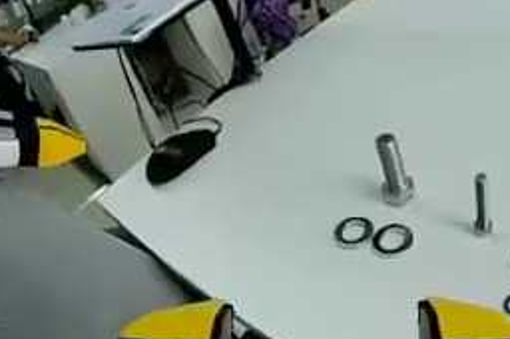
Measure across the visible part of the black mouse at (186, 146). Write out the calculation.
True size ~ 11.0 cm
Opposite edges: (147, 176), (210, 129)
Size in pixels = sqrt((210 - 147)**2 + (176 - 129)**2) = 79 px
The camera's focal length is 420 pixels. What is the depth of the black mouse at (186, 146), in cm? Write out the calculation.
Distance from the camera = focal length * true size / size in pixels = 420 * 11.0 / 79 = 58.5 cm
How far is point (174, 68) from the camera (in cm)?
279.9
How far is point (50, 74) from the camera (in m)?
1.928
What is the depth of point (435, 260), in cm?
31.4
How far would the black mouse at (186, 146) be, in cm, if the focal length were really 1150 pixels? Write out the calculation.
Distance from the camera = focal length * true size / size in pixels = 1150 * 11.0 / 79 = 160.1 cm
